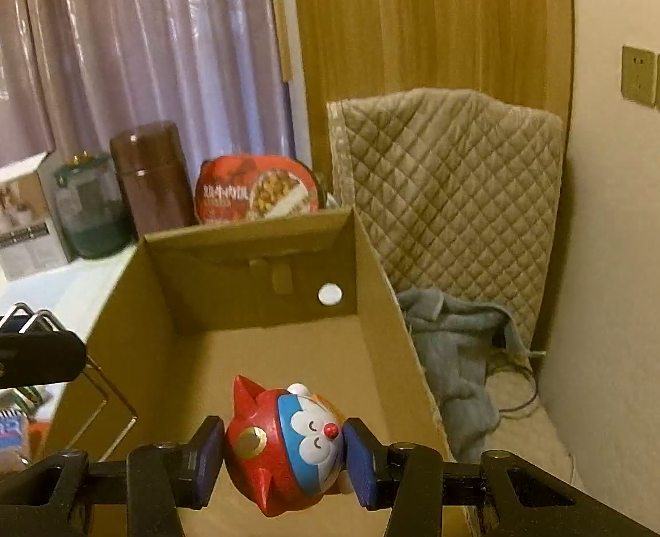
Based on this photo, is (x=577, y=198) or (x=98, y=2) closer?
(x=577, y=198)

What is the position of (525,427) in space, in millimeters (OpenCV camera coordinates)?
(368, 276, 697)

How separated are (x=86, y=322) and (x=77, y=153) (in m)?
1.146

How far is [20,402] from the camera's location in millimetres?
351

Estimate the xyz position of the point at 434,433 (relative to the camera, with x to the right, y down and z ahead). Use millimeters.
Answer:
(51, 76, 188)

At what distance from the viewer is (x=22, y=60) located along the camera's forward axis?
1151mm

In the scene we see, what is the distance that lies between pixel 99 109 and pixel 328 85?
107.6cm

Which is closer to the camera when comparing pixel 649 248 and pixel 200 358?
pixel 200 358

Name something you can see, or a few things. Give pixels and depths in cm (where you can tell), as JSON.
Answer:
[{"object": "red toy", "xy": [282, 447], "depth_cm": 11.3}, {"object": "open box", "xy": [377, 294]}]

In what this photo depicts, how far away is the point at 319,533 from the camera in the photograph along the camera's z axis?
0.861ft

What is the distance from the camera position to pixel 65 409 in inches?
8.62

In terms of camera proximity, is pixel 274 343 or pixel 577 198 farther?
pixel 577 198

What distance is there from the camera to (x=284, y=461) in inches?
4.37

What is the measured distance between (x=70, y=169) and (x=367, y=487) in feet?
2.180

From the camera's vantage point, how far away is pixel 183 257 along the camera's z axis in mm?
409

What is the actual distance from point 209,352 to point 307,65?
0.463m

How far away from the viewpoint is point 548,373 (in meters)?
0.875

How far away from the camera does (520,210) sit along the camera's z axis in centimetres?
70.4
